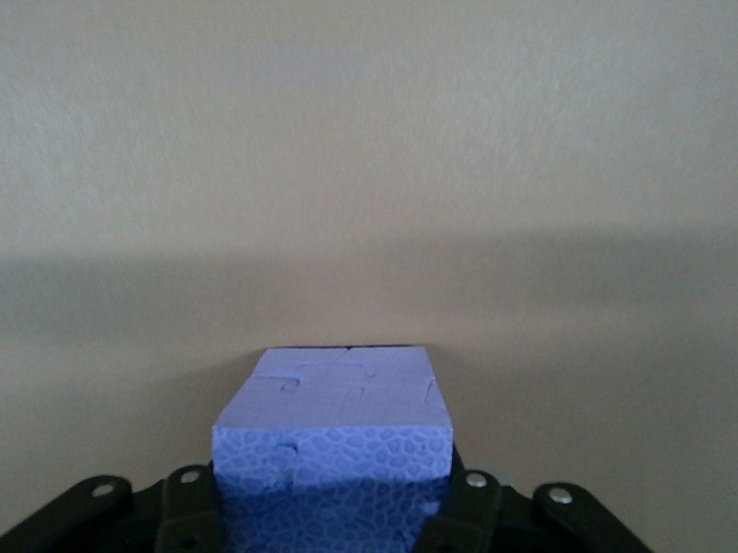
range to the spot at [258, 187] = 16 cm
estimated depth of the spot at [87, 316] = 16 cm
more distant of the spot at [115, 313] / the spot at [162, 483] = the spot at [115, 313]
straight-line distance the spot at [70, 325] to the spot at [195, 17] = 12 cm
